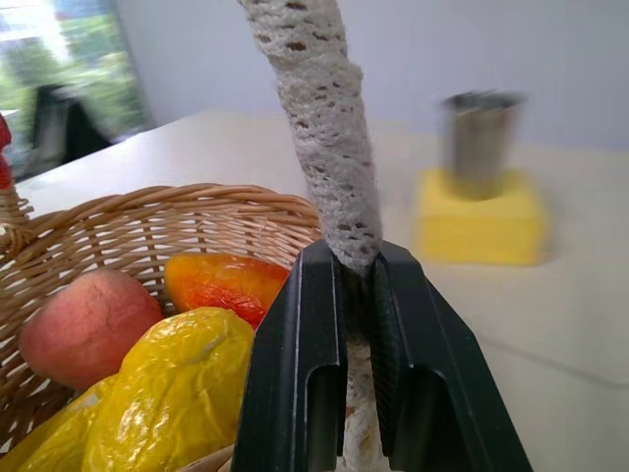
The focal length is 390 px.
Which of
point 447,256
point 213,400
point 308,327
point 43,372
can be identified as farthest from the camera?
point 447,256

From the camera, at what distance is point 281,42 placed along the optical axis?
65mm

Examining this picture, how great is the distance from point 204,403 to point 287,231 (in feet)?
0.39

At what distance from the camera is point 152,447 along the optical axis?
122 millimetres

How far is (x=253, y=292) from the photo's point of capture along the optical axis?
21.1 cm

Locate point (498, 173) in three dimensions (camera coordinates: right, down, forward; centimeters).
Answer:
(15.5, -5.1, 31.7)

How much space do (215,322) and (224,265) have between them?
68 mm

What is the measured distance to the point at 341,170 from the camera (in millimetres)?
70

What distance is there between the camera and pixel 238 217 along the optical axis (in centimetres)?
24.7

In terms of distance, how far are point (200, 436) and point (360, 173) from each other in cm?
10.6

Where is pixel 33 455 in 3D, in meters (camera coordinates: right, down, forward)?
(-0.112, 0.090, 0.156)

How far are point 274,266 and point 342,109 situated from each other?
0.17 meters

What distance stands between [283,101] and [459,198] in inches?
11.71

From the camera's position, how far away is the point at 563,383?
0.22m

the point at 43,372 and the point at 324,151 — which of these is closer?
the point at 324,151

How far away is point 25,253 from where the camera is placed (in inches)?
8.60

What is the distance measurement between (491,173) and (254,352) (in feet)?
1.00

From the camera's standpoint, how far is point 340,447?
0.210 ft

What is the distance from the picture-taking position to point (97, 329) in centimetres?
20.3

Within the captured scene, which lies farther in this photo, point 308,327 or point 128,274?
point 128,274

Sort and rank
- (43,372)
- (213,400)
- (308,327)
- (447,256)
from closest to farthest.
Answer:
1. (308,327)
2. (213,400)
3. (43,372)
4. (447,256)

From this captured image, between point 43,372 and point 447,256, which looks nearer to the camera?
point 43,372

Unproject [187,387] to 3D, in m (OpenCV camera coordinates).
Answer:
(-0.044, 0.054, 0.137)
